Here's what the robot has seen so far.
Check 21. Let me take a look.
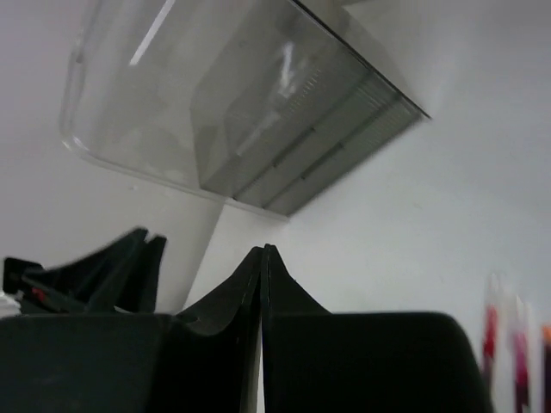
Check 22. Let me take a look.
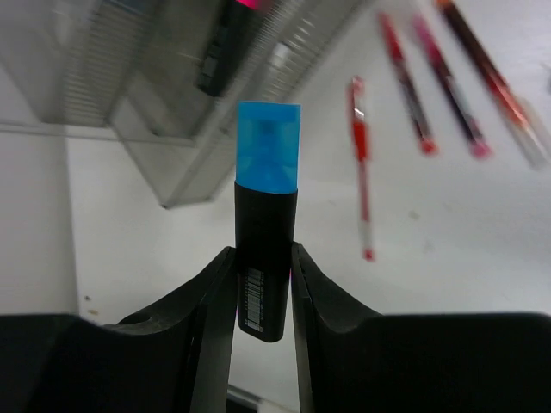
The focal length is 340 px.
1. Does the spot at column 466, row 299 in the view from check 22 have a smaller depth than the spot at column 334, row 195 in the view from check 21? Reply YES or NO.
YES
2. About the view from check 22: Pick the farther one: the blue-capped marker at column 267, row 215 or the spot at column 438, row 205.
spot at column 438, row 205
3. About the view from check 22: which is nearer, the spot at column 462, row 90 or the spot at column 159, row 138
spot at column 462, row 90
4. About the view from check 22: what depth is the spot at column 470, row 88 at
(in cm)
23.7
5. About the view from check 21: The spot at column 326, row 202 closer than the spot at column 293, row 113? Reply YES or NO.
NO
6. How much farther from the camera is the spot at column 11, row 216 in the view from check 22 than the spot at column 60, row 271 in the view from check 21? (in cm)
21.5
